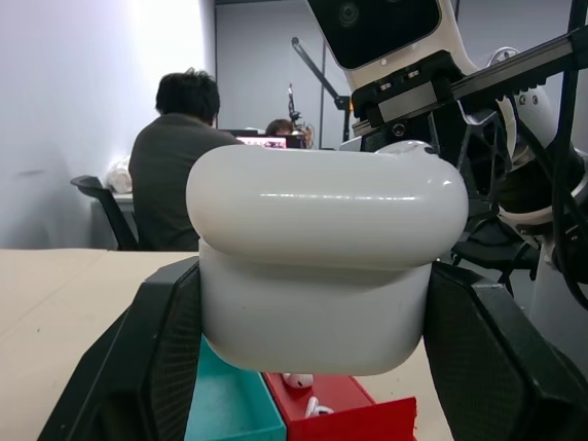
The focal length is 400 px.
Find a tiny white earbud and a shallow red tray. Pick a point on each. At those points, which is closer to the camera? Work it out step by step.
Tiny white earbud: pixel (298, 381), depth: about 28.8 cm
Shallow red tray: pixel (365, 433), depth: about 22.0 cm
Compare the depths: 22.0 < 28.8
Answer: shallow red tray
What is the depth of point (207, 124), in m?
1.060
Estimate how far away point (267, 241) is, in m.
0.076
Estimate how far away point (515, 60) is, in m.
0.126
